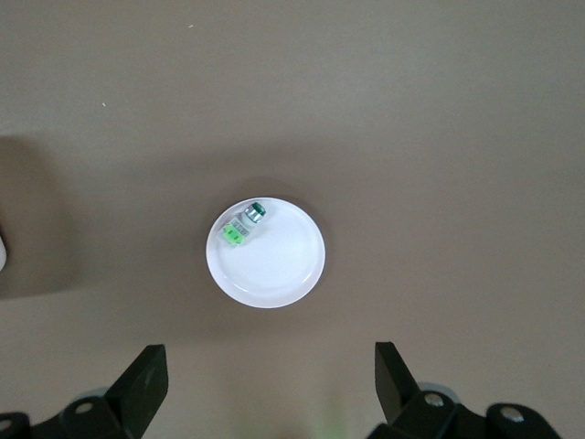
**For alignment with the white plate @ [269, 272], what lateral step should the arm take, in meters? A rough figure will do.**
Looks like 0.03 meters to the left.

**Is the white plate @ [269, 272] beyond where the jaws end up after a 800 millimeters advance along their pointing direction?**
No.

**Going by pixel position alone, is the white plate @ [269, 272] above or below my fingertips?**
The white plate @ [269, 272] appears above the fingertips in the image.

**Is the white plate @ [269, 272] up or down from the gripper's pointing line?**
The gripper should go down.

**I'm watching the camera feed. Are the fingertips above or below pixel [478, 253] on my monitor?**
In the picture, the fingertips are below pixel [478, 253].

